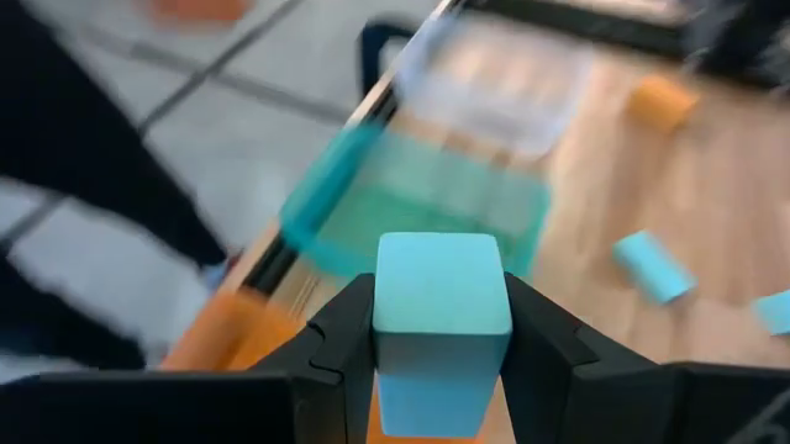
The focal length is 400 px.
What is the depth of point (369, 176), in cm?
40.1
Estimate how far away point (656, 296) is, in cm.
32.9
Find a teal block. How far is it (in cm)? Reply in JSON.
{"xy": [441, 323], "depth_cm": 8.6}
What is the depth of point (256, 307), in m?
0.27
